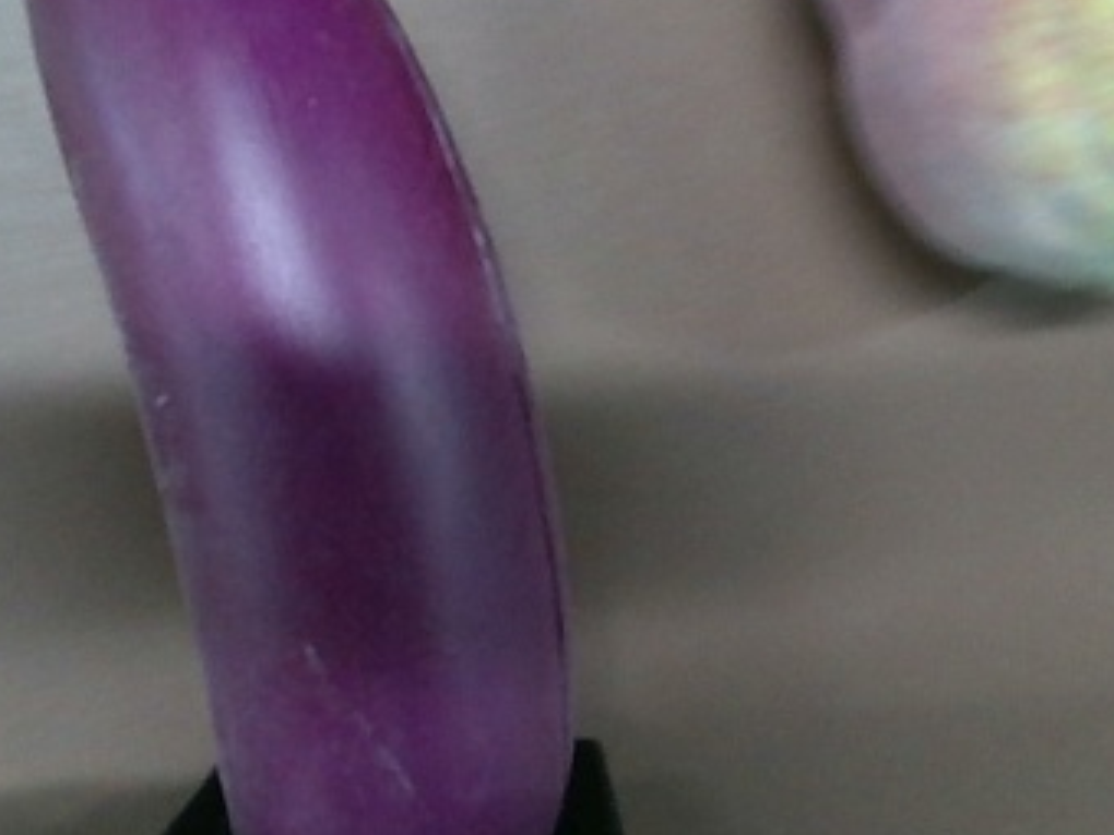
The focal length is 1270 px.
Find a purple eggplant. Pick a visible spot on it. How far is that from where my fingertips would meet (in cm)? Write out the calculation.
Where the fingertips would meet: pixel (409, 811), depth ~ 16.4 cm
Purple eggplant: pixel (270, 188), depth ~ 10.5 cm
Ahead = object depth - fingertip depth = 10.5 - 16.4 = -5.9 cm
Right of the fingertips ~ -0.8 cm
Down from the fingertips ~ -7.4 cm
Straight-line distance = sqrt(ahead**2 + right**2 + down**2) = sqrt((-5.9)**2 + (-0.8)**2 + (-7.4)**2) = 9.5 cm
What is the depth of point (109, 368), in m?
0.16
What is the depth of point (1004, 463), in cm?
18.2
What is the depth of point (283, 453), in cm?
11.0
